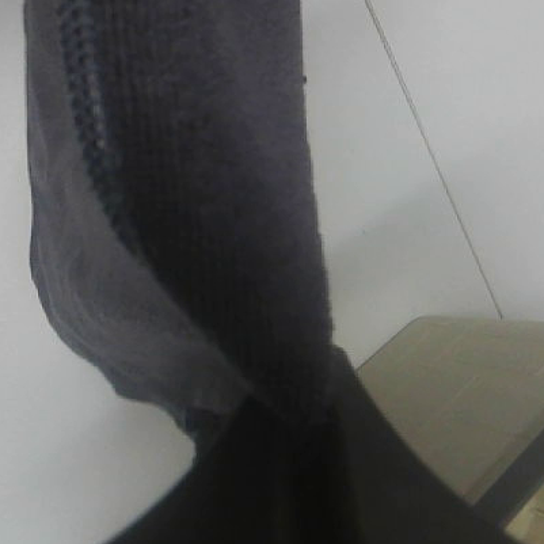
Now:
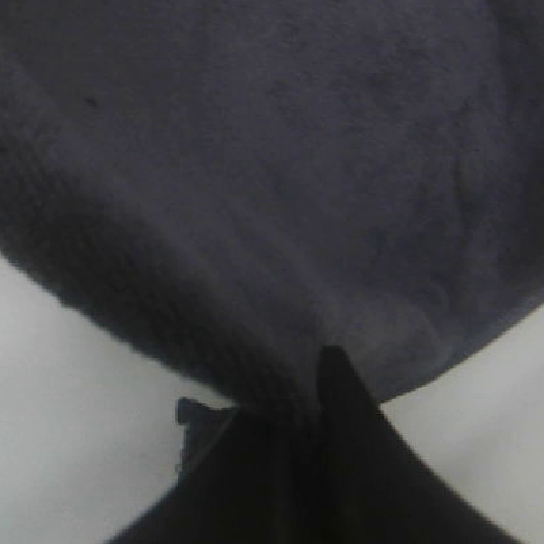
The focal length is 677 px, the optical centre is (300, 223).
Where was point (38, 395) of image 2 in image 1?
out of view
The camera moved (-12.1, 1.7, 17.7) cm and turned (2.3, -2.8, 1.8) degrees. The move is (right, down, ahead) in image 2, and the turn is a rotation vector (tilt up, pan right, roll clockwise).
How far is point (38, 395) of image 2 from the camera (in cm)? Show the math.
Match in image 1: out of view, so can't triangulate
Depth ≈ 19.6 cm
